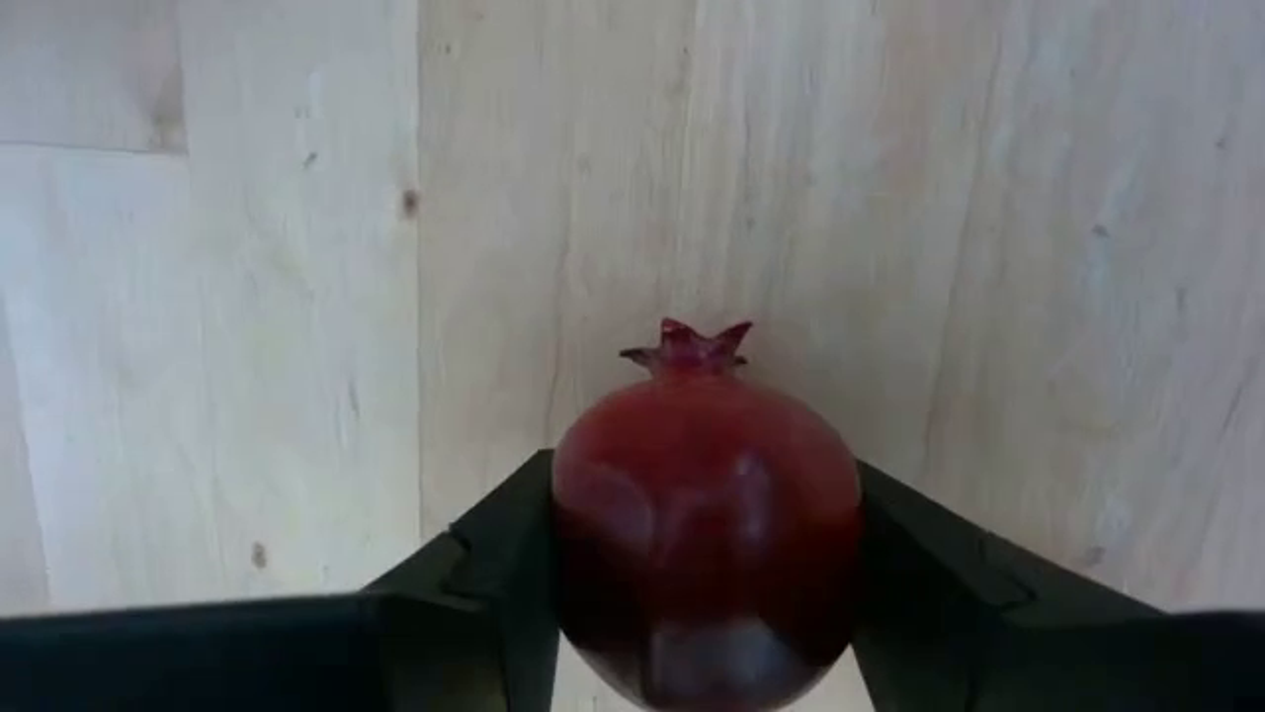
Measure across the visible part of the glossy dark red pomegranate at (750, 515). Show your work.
Actual size ~ 3.9 cm
Edge pixels: (554, 515), (862, 515)
Size in the image = 862 - 554 = 308 px
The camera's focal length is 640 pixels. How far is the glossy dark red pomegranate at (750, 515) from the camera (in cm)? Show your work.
Distance = focal length * actual size / size in the image = 640 * 3.9 / 308 = 8.1 cm
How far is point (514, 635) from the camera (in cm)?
6.5
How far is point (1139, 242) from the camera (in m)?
0.10
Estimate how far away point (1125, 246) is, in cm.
9.8
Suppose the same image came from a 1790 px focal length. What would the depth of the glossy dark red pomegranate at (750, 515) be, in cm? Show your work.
Distance = focal length * actual size / size in the image = 1790 * 3.9 / 308 = 22.7 cm
